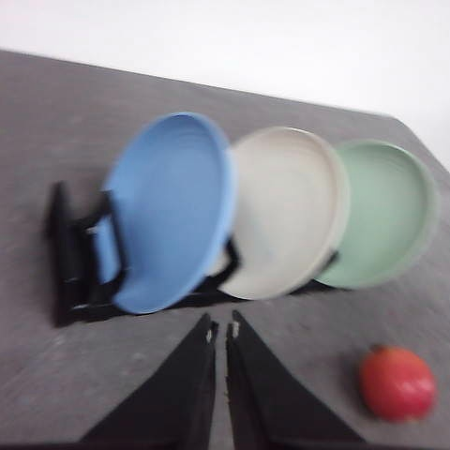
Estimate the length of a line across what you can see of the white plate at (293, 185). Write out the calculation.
Actual size ~ 18.9 cm
Edge pixels: (280, 295), (294, 128)
Size in the image = sqrt((294 - 280)**2 + (295 - 128)**2) = 168 px
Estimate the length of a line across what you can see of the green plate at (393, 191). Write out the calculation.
Actual size ~ 18.8 cm
Edge pixels: (370, 285), (392, 144)
Size in the image = sqrt((392 - 370)**2 + (285 - 144)**2) = 143 px
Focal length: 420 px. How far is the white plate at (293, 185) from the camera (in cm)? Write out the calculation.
Distance = focal length * actual size / size in the image = 420 * 18.9 / 168 = 47.2 cm
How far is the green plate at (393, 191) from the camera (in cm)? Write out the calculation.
Distance = focal length * actual size / size in the image = 420 * 18.8 / 143 = 55.2 cm
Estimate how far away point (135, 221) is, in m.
0.481
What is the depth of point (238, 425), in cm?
9.7
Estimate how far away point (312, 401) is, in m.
0.081
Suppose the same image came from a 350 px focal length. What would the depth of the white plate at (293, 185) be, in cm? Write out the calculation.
Distance = focal length * actual size / size in the image = 350 * 18.9 / 168 = 39.4 cm
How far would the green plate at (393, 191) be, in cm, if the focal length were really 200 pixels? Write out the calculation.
Distance = focal length * actual size / size in the image = 200 * 18.8 / 143 = 26.3 cm
